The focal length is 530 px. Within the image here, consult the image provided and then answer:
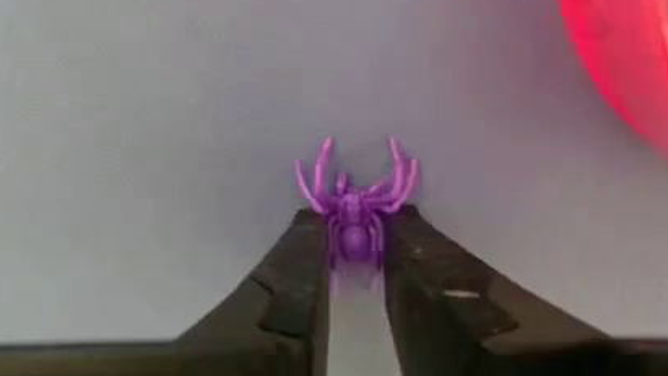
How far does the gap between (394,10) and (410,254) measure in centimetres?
4.1

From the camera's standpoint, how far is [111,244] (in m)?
0.10

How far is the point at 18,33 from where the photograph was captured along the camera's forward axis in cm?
8.8

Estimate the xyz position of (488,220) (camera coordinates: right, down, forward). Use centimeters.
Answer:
(2.9, 0.6, 10.3)

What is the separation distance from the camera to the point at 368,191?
0.331ft

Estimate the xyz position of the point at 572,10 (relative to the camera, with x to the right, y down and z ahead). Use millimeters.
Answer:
(40, -30, 88)

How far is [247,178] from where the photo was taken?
3.87 inches

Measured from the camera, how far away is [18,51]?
89mm

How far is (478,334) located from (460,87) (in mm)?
48

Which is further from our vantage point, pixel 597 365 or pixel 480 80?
pixel 480 80

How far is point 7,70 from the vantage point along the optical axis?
0.295 ft

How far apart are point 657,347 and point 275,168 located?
0.07 meters

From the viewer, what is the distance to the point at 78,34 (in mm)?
88

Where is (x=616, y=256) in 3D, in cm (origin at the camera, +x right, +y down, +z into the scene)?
(5.4, 1.3, 10.6)

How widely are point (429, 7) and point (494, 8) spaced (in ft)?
0.04

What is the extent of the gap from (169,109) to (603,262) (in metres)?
0.09

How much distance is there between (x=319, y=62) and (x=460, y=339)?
0.167 feet

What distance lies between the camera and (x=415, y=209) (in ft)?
0.33

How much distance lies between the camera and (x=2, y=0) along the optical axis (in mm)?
86
